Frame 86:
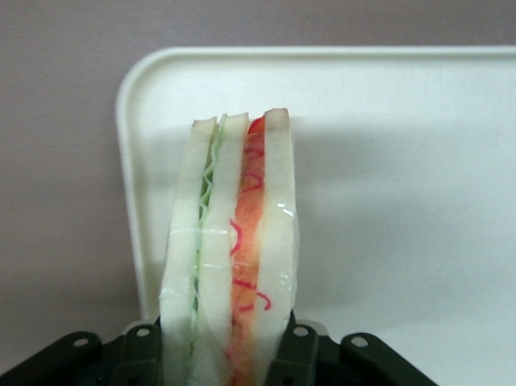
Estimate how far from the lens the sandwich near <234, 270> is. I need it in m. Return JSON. {"value_m": 0.113}
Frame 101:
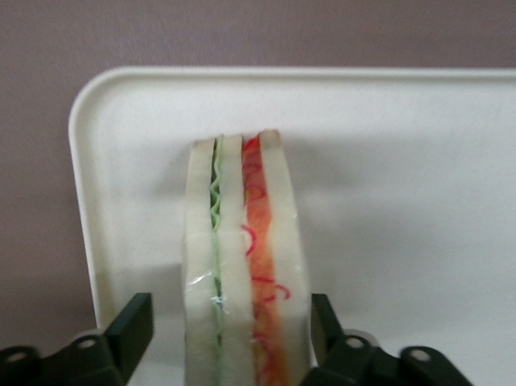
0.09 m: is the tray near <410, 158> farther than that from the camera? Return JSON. {"value": true}
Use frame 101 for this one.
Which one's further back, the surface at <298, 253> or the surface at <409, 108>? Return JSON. {"value": "surface at <409, 108>"}
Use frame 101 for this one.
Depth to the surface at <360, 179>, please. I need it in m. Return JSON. {"value_m": 0.192}
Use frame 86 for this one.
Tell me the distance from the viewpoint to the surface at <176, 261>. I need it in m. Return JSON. {"value_m": 0.117}
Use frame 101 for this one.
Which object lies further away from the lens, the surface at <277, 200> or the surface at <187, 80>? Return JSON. {"value": "surface at <187, 80>"}
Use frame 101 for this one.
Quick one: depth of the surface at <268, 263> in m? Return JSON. {"value_m": 0.134}
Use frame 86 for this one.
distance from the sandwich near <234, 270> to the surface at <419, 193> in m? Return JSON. {"value_m": 0.141}
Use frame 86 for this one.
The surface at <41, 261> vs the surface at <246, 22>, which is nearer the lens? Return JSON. {"value": "surface at <246, 22>"}
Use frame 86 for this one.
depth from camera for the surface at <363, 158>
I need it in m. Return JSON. {"value_m": 0.194}
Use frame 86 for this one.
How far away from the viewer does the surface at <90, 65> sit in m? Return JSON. {"value_m": 0.178}
